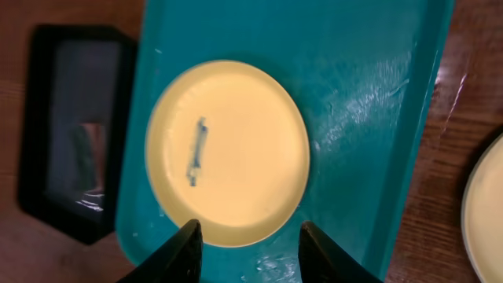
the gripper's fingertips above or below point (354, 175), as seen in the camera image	below
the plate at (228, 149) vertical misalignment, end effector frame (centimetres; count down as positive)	5.0
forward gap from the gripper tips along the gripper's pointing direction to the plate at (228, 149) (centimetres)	17.0
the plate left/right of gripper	left
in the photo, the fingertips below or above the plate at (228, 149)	below
